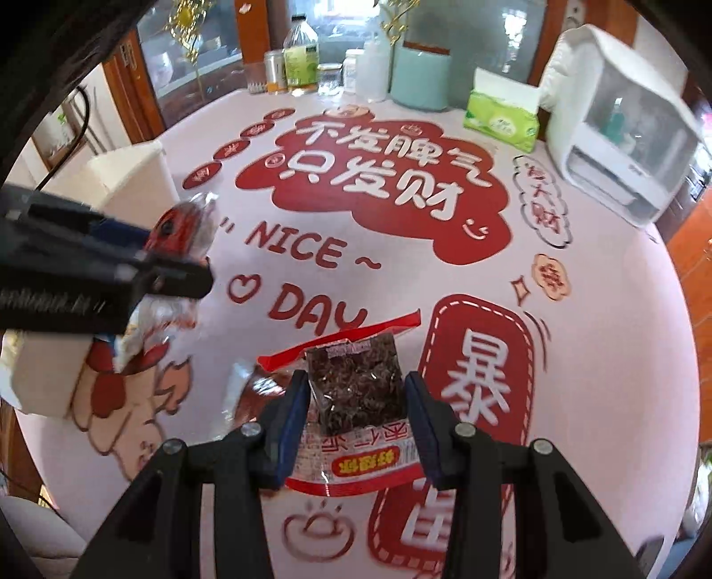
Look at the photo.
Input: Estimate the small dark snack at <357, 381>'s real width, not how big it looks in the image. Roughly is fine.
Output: The breadth of the small dark snack at <357, 381> is about 0.04 metres.
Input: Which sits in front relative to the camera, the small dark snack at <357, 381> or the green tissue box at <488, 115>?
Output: Out of the small dark snack at <357, 381> and the green tissue box at <488, 115>, closest to the camera is the small dark snack.
